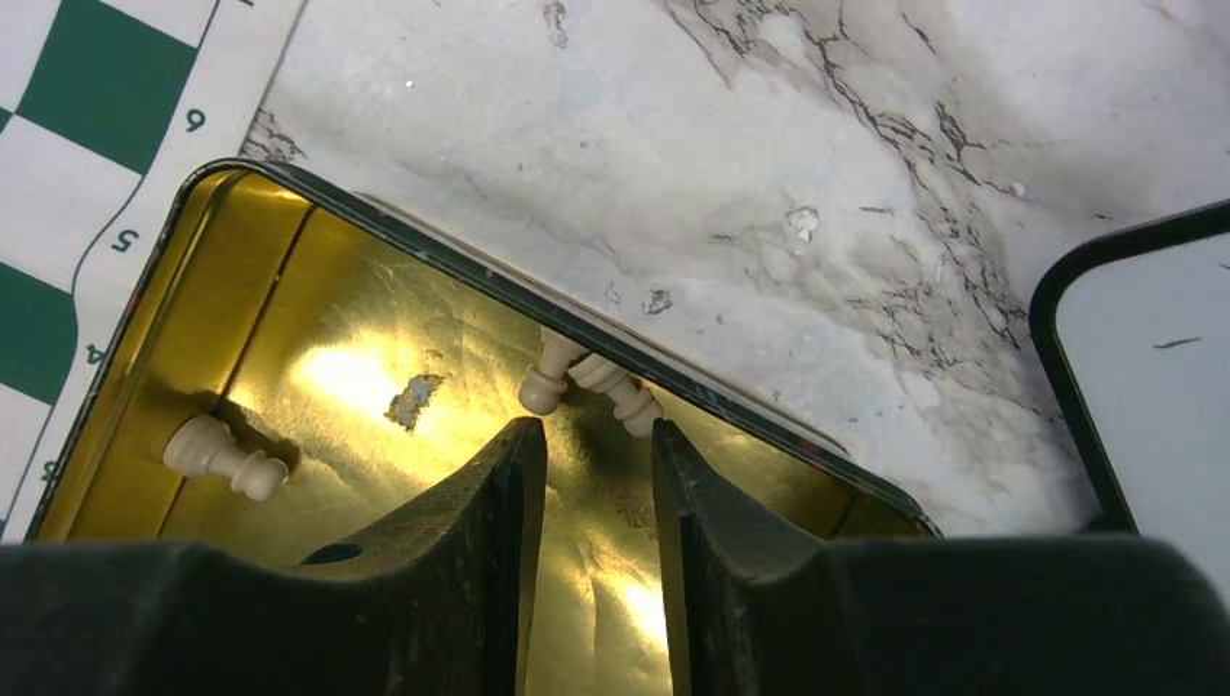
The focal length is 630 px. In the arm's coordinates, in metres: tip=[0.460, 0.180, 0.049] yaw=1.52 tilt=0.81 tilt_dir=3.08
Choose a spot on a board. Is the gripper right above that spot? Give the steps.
Board: pixel (134, 76)
Where the gripper would land: (598, 414)
Offset right in the image ~ -0.124 m
Offset up in the image ~ 0.092 m
Image right, in the arm's axes = (cos(yaw), sin(yaw)) = (cos(1.52), sin(1.52)) = (0.051, 0.999)
Image up, in the arm's axes = (-sin(yaw), cos(yaw)) = (-0.999, 0.051)
Move = offset right * image right + offset up * image up = -0.124 * (0.051, 0.999) + 0.092 * (-0.999, 0.051) = (-0.098, -0.119) m
Goal = tip + move = (0.460, 0.180) + (-0.098, -0.119) = (0.362, 0.061) m
Distance to move = sqrt((-0.098)**2 + (-0.119)**2) = 0.154 m
Lined up (within 0.02 m)? 0.154 >= 0.02, so no
